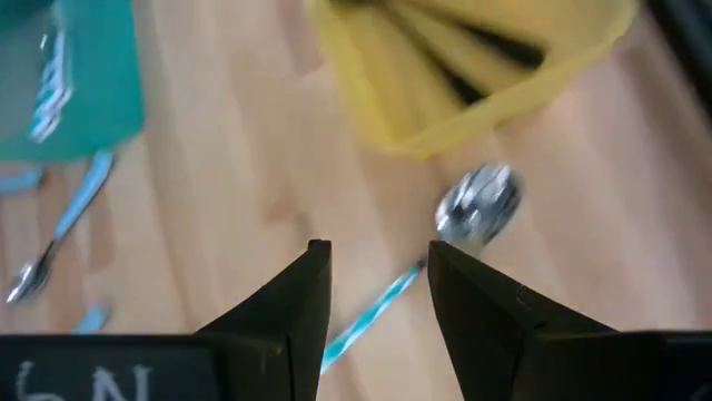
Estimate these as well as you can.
Was the camera aimed too far right to have the blue-handled spoon at (33, 274) centred?
yes
If the blue-handled spoon at (33, 274) slid a bit leftward in the camera's view, would the room between it and the gripper become smaller or larger?
larger
